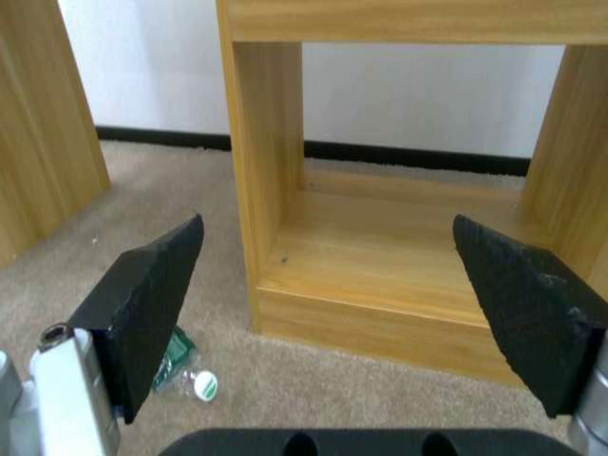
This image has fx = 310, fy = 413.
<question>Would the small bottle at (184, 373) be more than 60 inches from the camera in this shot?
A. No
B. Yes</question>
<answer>A</answer>
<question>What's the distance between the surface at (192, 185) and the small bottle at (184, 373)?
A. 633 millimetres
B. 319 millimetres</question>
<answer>A</answer>
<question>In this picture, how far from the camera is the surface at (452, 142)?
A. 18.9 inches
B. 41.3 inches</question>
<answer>B</answer>
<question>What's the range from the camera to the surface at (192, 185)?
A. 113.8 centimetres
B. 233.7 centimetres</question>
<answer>A</answer>
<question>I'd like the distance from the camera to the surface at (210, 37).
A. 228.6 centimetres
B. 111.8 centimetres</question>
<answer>B</answer>
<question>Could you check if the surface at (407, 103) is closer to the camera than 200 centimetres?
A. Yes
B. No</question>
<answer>A</answer>
